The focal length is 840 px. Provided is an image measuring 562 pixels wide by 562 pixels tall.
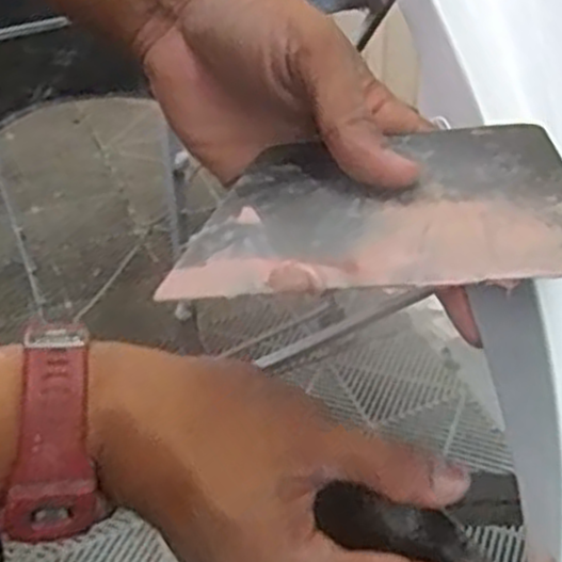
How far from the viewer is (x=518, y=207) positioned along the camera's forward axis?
27.7 cm

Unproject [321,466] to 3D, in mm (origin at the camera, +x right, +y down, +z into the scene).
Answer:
(16, 68, 317)

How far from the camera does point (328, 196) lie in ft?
1.010

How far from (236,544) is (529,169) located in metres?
0.170

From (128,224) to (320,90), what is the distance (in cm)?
176.2

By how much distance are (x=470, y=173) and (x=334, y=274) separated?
0.072 m

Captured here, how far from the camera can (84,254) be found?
195.4cm

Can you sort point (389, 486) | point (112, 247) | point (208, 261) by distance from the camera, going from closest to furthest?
point (208, 261), point (389, 486), point (112, 247)

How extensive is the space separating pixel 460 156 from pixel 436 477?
125 mm

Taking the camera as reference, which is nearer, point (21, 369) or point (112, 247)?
point (21, 369)

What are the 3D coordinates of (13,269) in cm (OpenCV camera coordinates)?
(-57.2, -3.0, 191.6)

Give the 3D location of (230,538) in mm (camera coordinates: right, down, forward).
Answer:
(-16, 89, 306)

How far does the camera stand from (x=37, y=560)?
1.318 meters

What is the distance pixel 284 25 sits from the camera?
1.015ft

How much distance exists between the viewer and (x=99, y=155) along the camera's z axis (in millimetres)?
2215

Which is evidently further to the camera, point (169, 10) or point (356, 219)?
point (169, 10)

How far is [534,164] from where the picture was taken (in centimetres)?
29.6

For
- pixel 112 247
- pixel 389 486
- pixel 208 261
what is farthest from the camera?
pixel 112 247

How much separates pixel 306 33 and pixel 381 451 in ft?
0.524

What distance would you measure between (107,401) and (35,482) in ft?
0.118

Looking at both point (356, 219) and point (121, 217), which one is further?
point (121, 217)

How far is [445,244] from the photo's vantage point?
0.878 ft

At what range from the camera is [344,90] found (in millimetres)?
302
